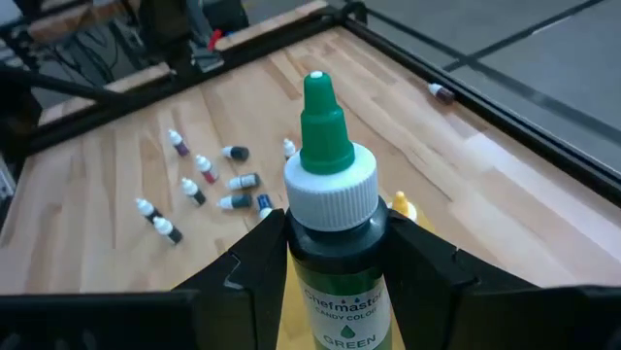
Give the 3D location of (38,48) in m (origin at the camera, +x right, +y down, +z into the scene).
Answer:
(-1.228, -0.564, 1.422)

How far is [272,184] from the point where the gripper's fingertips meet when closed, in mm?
342

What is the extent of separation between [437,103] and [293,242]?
459mm

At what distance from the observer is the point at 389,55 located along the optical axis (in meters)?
0.602

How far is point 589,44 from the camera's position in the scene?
182.8 centimetres

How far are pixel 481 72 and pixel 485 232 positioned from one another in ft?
6.127

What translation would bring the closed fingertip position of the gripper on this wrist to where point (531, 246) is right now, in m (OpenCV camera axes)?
(0.213, 0.056, 0.206)

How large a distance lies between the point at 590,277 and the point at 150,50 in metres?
0.734

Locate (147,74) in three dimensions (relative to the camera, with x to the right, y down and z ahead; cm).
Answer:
(-39.4, -24.0, 76.9)

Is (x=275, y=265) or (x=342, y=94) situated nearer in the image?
(x=275, y=265)

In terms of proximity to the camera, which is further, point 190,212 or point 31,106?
point 31,106

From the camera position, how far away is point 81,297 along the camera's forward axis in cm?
3.5

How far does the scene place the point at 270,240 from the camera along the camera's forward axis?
0.265ft

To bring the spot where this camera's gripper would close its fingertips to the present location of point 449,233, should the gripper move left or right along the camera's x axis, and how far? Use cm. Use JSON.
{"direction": "right", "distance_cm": 14.3}

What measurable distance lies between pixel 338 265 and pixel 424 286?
24 millimetres

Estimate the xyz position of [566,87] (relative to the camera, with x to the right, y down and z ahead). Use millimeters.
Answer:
(1353, -449, 1645)

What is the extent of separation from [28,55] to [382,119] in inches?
68.19

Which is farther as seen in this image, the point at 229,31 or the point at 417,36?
the point at 417,36

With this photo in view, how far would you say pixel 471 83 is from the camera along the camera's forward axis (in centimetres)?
181.5

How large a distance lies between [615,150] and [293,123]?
5.128 ft

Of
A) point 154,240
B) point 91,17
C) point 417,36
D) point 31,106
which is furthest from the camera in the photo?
point 417,36

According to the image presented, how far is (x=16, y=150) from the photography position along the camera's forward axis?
61.8cm

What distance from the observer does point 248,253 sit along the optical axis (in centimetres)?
7.3

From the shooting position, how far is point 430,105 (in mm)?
486

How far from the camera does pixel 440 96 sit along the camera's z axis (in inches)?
19.02

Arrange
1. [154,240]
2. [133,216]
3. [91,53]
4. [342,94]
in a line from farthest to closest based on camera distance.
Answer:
[91,53] → [342,94] → [133,216] → [154,240]

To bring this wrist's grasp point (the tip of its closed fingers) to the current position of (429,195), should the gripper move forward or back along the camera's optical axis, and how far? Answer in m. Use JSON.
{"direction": "forward", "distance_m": 0.271}
